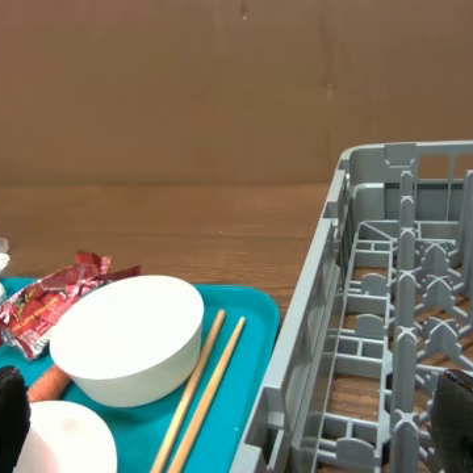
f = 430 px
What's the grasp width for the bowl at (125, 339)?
About 4.4 inches, judging by the image.
